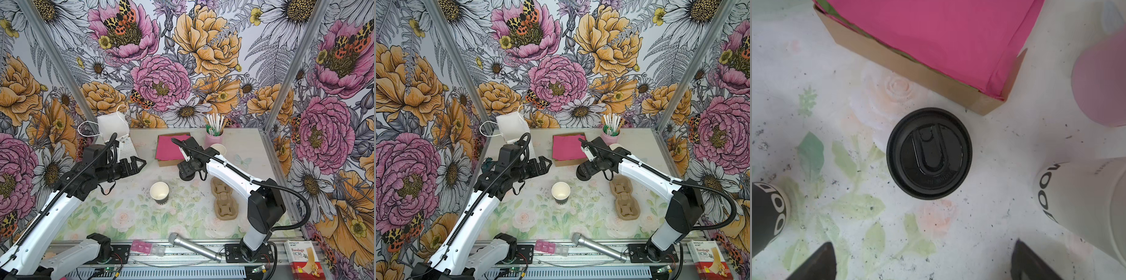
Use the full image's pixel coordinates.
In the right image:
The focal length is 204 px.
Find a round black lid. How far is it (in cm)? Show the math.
Pixel: (929, 153)
Endpoints: (887, 153), (972, 153)
Span in the image = 972 - 887 = 85 px
Actual span ≈ 8.8 cm
Distance from the camera = focal length * actual span / span in the image = 204 * 8.8 / 85 = 21.1 cm
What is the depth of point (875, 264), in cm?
23.6
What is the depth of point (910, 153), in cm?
20.9
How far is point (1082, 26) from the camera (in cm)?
27.7
